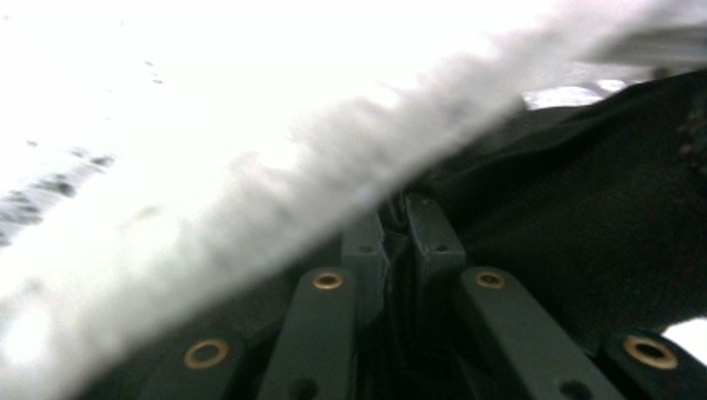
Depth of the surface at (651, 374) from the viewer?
57 mm
